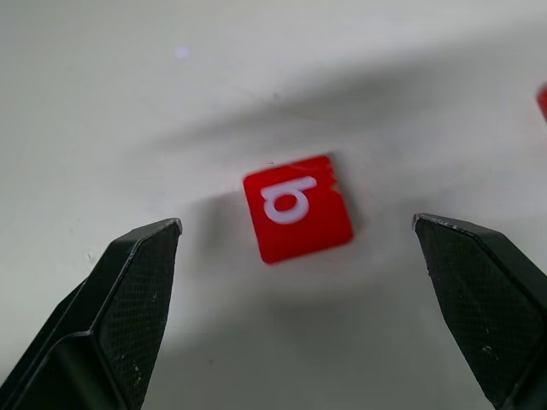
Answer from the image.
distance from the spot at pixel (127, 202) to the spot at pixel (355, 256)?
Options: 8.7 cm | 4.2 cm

8.7 cm

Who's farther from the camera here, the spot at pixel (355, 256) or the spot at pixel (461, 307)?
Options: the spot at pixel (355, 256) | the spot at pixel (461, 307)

the spot at pixel (355, 256)

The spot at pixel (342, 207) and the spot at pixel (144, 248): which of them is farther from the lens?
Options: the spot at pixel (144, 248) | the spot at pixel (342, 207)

the spot at pixel (342, 207)

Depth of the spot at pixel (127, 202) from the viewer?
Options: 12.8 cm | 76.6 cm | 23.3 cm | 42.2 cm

12.8 cm

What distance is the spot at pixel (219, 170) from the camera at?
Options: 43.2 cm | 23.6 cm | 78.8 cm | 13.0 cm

13.0 cm

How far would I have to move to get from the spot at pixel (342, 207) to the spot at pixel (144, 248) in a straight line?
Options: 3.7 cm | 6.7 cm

6.7 cm

